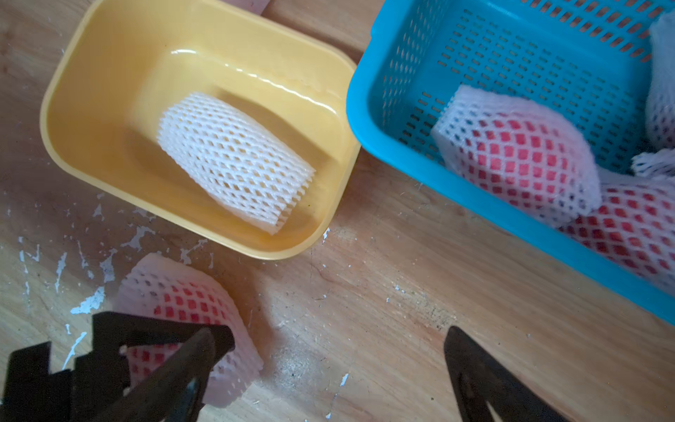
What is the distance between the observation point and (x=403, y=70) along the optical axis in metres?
0.199

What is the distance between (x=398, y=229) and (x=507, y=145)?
0.110 m

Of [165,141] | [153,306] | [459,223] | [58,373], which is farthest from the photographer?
[459,223]

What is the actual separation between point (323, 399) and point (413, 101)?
28.9 cm

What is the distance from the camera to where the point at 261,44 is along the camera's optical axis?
20.9 cm

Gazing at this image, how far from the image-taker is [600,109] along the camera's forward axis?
0.241 metres

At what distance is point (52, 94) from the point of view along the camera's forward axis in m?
0.185

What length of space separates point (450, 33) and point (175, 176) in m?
0.320

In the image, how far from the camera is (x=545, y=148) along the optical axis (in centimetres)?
16.3

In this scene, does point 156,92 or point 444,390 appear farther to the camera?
point 156,92

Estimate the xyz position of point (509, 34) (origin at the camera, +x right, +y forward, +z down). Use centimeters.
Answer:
(19.1, 25.1, -17.0)

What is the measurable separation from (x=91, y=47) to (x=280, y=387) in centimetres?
32.6

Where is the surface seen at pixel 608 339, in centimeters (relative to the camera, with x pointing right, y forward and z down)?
(26.6, 22.6, 12.0)

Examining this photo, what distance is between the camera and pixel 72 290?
236mm

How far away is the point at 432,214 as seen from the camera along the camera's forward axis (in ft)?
0.783

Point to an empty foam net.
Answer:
(233, 161)

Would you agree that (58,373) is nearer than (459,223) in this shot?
Yes

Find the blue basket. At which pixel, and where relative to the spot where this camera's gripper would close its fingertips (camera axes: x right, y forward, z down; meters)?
(438, 172), offset (0.062, 0.041, -0.069)

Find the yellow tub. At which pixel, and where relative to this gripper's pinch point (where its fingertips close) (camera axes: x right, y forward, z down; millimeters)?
[73, 139], offset (-215, 101, -102)

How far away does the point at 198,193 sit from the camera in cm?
24.1
